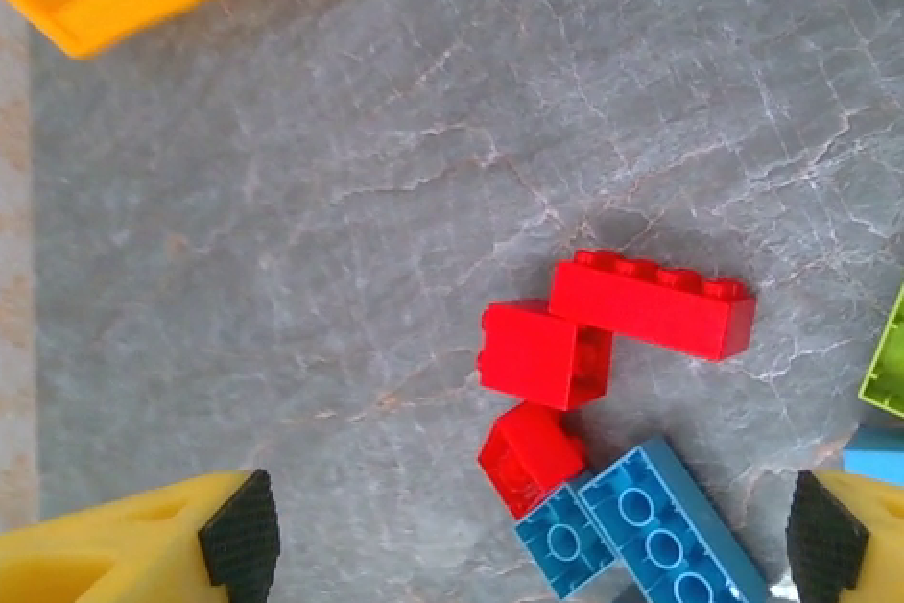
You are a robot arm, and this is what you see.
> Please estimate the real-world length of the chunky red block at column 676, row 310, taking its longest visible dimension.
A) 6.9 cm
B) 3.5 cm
A)
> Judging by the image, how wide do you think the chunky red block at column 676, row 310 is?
2.5 cm
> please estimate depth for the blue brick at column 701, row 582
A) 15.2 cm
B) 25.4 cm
B)
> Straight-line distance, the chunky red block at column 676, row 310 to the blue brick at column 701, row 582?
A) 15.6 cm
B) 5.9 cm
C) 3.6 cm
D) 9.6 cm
D)
